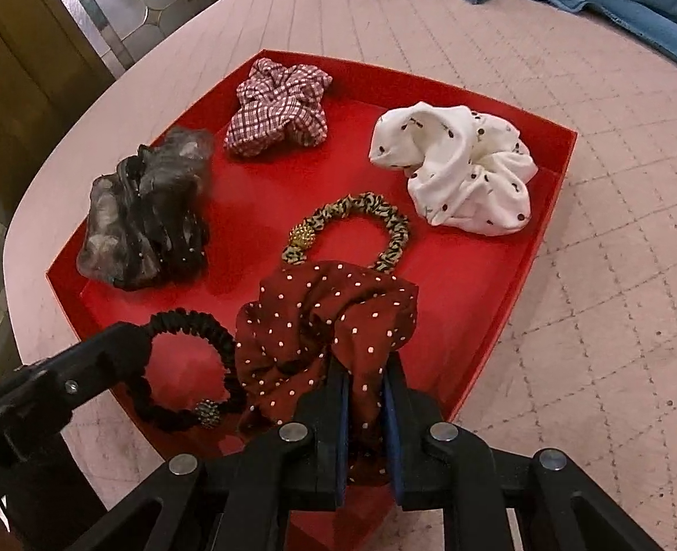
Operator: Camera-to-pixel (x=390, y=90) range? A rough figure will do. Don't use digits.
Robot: eight inches
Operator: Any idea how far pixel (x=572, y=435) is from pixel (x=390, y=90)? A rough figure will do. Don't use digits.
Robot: nine inches
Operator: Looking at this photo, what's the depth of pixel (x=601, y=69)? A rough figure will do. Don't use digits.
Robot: eight inches
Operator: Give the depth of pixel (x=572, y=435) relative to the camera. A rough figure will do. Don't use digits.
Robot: five inches
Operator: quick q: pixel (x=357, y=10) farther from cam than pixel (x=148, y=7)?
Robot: no
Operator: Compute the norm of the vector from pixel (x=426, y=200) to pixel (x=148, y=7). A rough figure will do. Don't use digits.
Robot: thirty-eight inches
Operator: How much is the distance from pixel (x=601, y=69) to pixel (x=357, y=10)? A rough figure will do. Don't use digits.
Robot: ten inches
